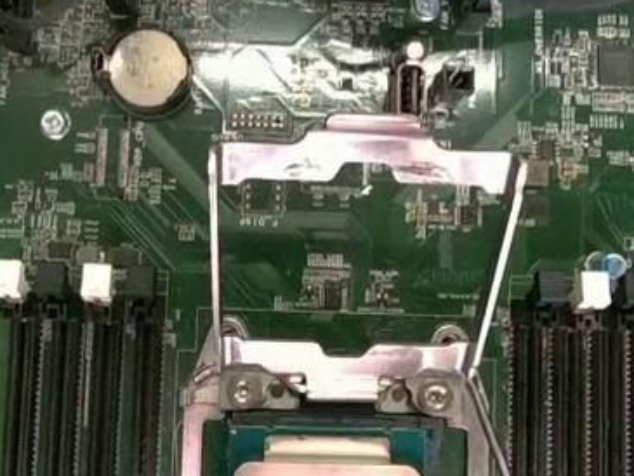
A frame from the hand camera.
Q1. Distance of the spot at pixel x=143, y=174 from the lens in meters? Digits only.
A1. 0.174

Q2. What distance is the spot at pixel x=398, y=84 from the camera at in meters? Digits only.
A2. 0.168

Q3. how far apart the spot at pixel x=398, y=84 and the spot at pixel x=568, y=410
Give it in meters. Digits only.
A3. 0.091

Q4. Let me know the depth of the spot at pixel x=150, y=348. Give it in meters. Digits only.
A4. 0.169

